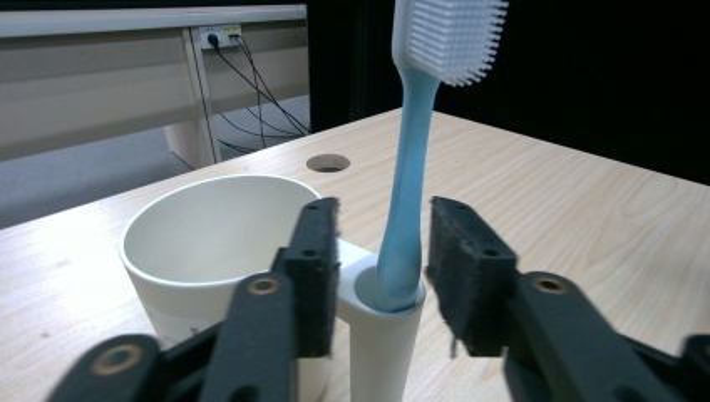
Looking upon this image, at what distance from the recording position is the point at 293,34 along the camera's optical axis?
1616mm

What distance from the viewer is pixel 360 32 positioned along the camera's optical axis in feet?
4.18

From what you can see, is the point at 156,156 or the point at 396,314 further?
the point at 156,156

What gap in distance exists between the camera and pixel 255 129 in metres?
1.96

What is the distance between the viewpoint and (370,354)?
0.358ft

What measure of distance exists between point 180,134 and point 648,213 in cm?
187.8

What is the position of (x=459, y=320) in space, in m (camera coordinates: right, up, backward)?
(0.022, -0.026, -0.078)

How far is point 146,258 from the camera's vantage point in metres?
0.14

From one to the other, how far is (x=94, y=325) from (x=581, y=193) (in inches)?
16.18

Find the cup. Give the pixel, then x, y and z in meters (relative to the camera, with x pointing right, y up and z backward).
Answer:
[220,243], at (-0.066, -0.021, -0.177)

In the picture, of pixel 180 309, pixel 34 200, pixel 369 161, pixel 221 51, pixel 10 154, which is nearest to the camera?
pixel 180 309

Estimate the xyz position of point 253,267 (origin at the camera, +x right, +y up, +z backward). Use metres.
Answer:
(-0.052, -0.034, -0.188)

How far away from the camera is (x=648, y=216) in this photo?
31.9 cm

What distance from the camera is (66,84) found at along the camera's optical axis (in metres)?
1.16

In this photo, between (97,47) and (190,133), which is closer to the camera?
(97,47)

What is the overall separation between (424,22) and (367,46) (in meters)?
1.32

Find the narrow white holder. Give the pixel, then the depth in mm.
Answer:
(385, 335), 103 mm

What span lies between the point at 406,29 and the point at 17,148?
1.52 meters

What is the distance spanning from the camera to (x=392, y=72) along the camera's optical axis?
1307mm
